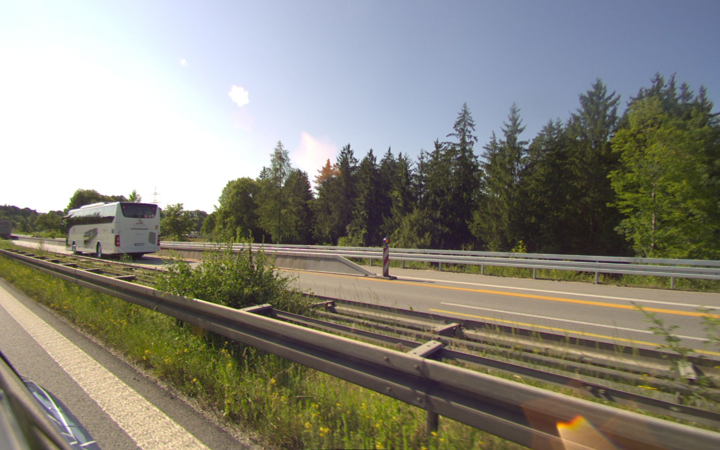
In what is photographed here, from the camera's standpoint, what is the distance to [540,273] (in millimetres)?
16537

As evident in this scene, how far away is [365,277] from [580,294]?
7.14 metres

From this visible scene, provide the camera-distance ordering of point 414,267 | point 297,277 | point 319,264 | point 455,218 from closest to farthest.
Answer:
point 297,277, point 319,264, point 414,267, point 455,218

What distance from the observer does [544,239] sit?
38271 millimetres

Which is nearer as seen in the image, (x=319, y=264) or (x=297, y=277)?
(x=297, y=277)

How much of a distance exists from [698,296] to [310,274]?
40.4 ft

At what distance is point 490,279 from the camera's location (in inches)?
536

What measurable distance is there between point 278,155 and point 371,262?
1468 centimetres

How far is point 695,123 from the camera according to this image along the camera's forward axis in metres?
30.1

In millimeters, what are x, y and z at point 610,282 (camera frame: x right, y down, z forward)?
(8765, 1966, 12824)

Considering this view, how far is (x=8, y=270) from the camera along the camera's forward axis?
12.1 m

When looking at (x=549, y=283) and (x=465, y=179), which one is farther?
(x=465, y=179)

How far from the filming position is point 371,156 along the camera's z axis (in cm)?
5825

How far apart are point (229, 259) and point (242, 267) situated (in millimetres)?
2059

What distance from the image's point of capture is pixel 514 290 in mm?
10949

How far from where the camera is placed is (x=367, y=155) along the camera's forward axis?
191ft

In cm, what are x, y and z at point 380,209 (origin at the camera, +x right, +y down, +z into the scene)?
(391, -215, 5585)

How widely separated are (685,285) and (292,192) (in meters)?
27.4

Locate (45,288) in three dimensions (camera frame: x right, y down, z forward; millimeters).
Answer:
(-7217, 1465, 8738)

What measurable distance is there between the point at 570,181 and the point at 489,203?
25.3 ft

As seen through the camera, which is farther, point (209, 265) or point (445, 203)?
point (445, 203)

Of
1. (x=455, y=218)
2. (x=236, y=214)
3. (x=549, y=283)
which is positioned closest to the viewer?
(x=549, y=283)

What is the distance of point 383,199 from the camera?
57986 mm
